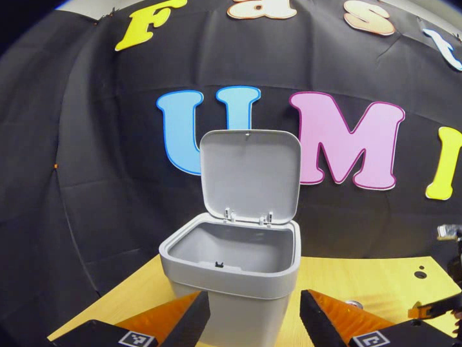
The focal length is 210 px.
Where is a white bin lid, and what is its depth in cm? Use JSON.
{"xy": [251, 157], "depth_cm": 37.5}
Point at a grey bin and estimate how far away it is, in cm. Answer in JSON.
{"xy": [231, 254], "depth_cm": 47.4}
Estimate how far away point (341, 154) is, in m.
0.553
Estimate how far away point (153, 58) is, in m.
0.466
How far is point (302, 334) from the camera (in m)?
0.391
